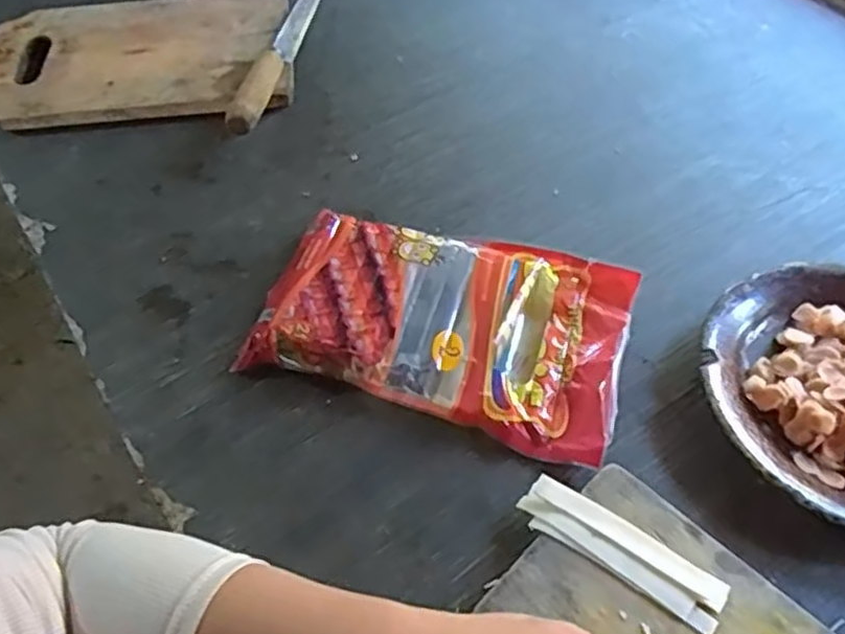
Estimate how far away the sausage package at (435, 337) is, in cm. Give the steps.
Opposite edges: (273, 287), (619, 372)
Real size ≈ 24.0 cm
Size in the image = √((619 - 273)² + (372 - 287)²) = 356 px
Focal length ≈ 720 px
Depth = focal length · real size / size in the image = 720 · 24.0 / 356 = 48.5 cm
